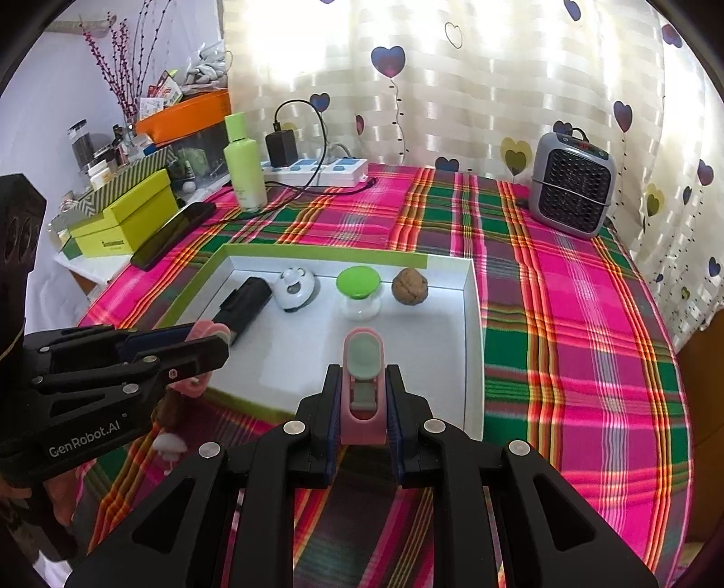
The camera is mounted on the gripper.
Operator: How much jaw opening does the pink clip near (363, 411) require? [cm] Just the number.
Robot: 1.7
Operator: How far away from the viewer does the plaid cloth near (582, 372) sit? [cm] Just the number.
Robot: 16.5
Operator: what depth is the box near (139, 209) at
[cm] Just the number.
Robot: 34.7
